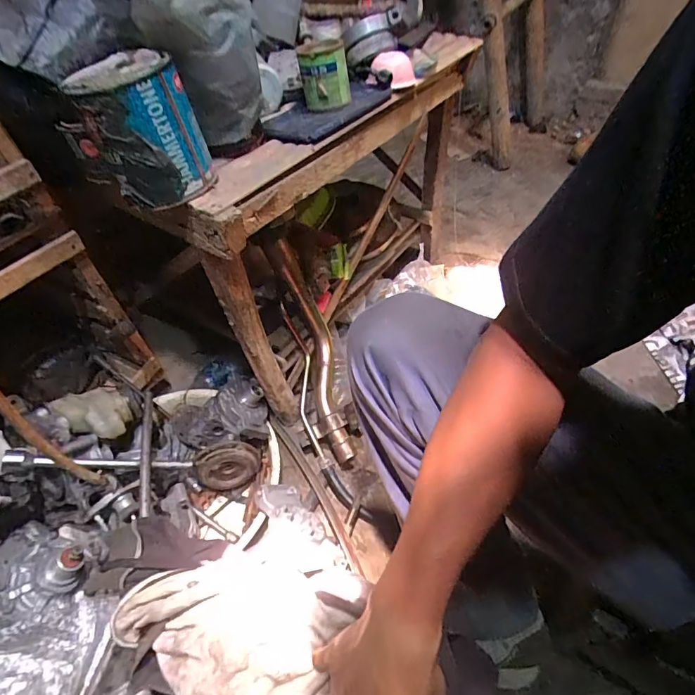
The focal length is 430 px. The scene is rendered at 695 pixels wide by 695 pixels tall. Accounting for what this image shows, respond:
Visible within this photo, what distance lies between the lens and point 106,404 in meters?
0.735

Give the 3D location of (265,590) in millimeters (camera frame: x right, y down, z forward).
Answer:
(-109, 325, 580)

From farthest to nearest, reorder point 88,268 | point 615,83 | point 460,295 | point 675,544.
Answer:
point 615,83
point 460,295
point 88,268
point 675,544

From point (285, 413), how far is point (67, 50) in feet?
2.049

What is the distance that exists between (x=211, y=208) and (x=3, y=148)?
0.279 meters

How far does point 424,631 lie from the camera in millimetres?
305

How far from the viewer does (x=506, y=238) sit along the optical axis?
1225mm

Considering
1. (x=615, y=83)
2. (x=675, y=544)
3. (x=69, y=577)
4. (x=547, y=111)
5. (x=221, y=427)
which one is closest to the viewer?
(x=675, y=544)

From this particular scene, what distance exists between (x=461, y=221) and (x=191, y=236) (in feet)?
2.755

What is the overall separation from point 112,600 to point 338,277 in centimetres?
62.4

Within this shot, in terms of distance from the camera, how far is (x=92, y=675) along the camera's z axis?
0.536 metres

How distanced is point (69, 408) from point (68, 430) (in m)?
0.039

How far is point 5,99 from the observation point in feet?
1.561

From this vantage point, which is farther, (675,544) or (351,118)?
(351,118)

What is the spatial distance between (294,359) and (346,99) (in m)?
0.459

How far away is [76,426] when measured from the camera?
73.5cm

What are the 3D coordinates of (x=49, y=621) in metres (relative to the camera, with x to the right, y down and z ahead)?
(-0.377, 0.347, 0.549)

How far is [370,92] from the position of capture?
24.82 inches

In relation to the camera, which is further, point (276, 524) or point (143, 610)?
point (276, 524)

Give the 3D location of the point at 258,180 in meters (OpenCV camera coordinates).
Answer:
(-0.107, -0.201, 0.523)

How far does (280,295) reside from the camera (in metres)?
0.831

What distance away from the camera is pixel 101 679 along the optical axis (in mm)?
528

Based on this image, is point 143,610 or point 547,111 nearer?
point 143,610
